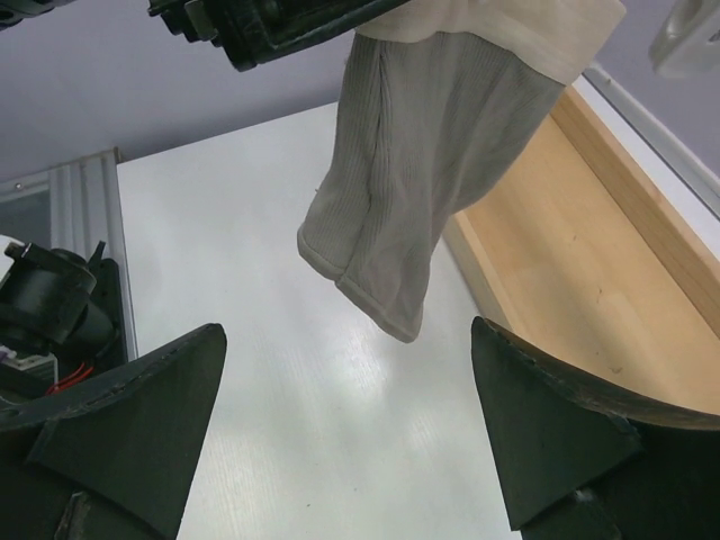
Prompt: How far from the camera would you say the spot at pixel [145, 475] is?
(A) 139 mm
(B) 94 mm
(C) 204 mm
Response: B

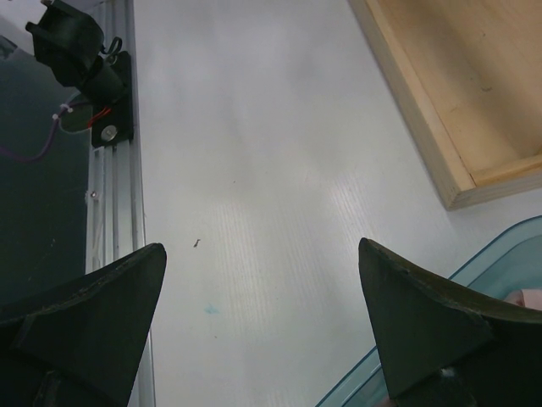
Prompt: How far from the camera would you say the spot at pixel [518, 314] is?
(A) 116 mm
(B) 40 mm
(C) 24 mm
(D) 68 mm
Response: D

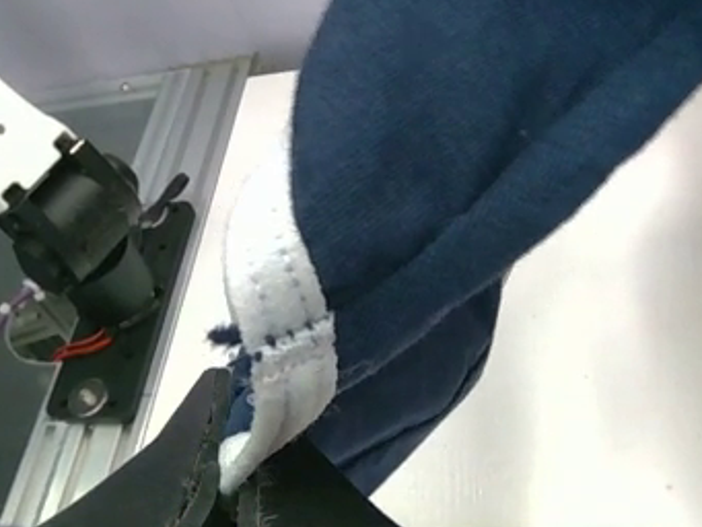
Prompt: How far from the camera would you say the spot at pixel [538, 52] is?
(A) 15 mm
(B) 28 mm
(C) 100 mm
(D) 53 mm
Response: C

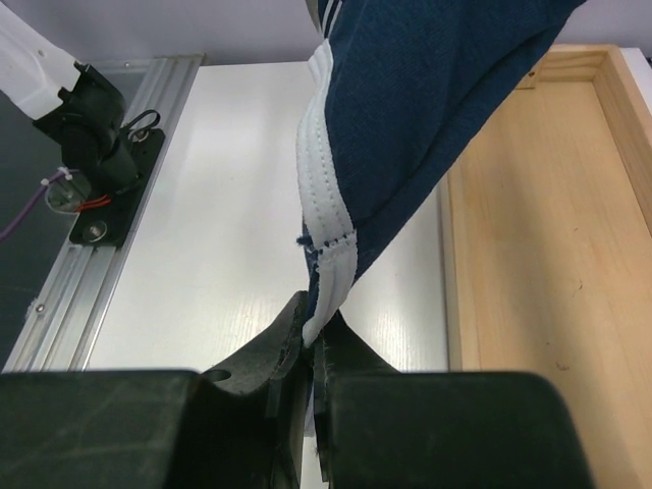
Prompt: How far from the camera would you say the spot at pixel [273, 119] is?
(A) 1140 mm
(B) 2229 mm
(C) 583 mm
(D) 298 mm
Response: C

